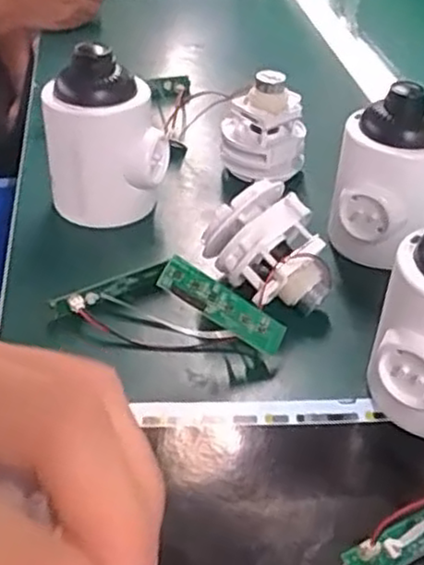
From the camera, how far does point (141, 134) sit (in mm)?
491

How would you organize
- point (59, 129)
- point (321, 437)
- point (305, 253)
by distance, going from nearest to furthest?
point (321, 437) → point (305, 253) → point (59, 129)

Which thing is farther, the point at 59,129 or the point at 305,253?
the point at 59,129

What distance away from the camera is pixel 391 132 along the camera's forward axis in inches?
17.35

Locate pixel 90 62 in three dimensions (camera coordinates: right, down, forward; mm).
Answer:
(-82, -151, 474)

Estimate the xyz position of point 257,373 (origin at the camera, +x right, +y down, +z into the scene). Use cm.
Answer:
(2.8, 5.3, 41.3)

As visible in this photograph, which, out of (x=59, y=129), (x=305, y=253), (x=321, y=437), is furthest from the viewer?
(x=59, y=129)

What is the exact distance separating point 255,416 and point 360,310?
0.121 meters

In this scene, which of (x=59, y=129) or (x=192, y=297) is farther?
(x=59, y=129)

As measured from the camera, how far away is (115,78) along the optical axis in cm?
48.5

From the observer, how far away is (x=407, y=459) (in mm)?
381

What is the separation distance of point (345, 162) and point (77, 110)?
184mm

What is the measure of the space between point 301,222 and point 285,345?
0.080 meters

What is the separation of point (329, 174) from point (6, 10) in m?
0.450

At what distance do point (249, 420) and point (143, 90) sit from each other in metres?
0.250

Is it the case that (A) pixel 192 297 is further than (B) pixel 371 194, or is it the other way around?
(B) pixel 371 194

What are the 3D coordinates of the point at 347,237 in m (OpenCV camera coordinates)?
(0.096, -0.032, 0.481)

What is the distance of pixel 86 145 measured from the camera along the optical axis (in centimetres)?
47.4

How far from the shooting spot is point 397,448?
383mm

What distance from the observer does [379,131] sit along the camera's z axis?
44.8 cm

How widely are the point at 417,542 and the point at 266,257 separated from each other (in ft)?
0.606

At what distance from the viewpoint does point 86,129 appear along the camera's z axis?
0.471 metres

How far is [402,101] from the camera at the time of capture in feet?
1.422
